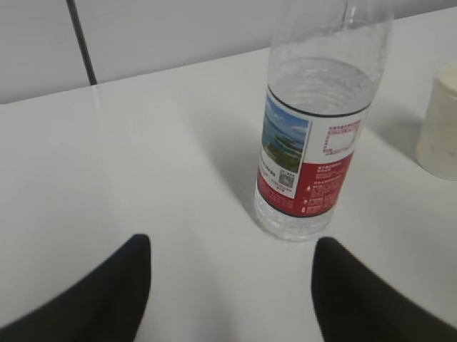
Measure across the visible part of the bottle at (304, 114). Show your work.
Physical span ≈ 5.5 cm
Edges: (265, 107), (362, 124)
Span in the image = √((362 - 265)² + (124 - 107)²) = 98 px
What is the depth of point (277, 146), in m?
0.210
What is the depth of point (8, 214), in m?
0.280
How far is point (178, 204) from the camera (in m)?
0.291
